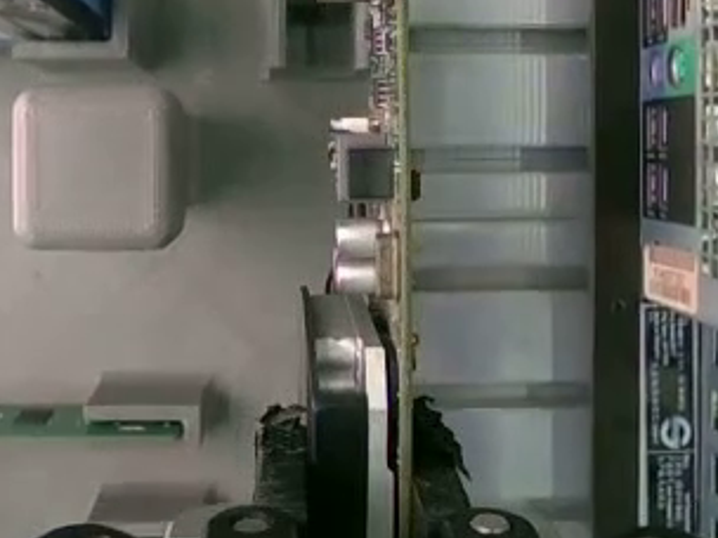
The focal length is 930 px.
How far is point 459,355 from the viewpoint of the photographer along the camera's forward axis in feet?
1.047

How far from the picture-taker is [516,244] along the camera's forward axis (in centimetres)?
31.6

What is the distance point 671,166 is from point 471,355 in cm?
9.1

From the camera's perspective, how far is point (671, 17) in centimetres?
27.0

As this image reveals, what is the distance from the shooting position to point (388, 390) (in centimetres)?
14.2

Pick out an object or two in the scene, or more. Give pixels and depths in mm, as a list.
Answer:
- gpu (357, 402): 140 mm

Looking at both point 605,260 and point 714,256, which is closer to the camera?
point 714,256

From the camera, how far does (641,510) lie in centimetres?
31.4

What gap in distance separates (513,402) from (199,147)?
0.444ft

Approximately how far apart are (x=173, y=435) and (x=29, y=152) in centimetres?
14.3

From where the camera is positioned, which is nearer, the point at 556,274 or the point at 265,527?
the point at 265,527

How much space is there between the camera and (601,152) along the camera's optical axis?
0.973 feet

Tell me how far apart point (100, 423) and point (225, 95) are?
0.360ft

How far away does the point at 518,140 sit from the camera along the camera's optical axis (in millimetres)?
311

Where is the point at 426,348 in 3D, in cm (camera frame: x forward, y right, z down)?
(31.8, 2.2, 2.6)

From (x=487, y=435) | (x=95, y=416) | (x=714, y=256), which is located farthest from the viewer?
(x=487, y=435)

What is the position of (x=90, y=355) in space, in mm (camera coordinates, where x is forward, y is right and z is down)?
(303, -87, 28)

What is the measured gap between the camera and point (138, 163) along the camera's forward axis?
0.158 metres
